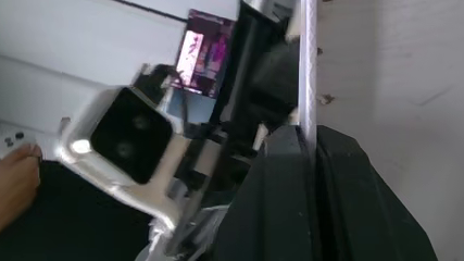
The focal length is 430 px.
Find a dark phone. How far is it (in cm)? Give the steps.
Position in the image: (132, 136)
Opposite edges: (105, 114), (161, 156)
Size in the image = √((161 − 105)² + (156 − 114)²) = 70 px
True size ≈ 3.4 cm
Distance = focal length × true size / size in the image = 430 × 3.4 / 70 = 20.9 cm
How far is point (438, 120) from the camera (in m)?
0.112
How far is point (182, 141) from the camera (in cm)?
22.0
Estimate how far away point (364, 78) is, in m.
0.113
